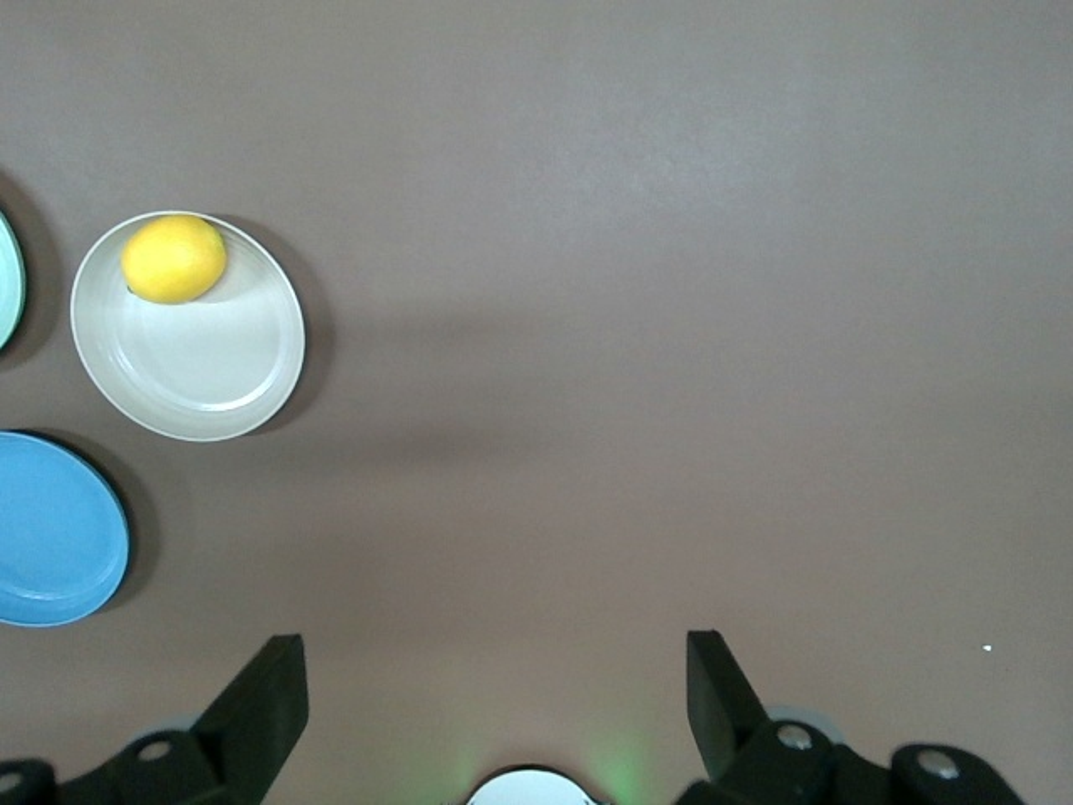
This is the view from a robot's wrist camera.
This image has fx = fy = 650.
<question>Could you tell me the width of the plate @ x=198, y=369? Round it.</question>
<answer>20 centimeters</answer>
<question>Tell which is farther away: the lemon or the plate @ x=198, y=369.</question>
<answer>the plate</answer>
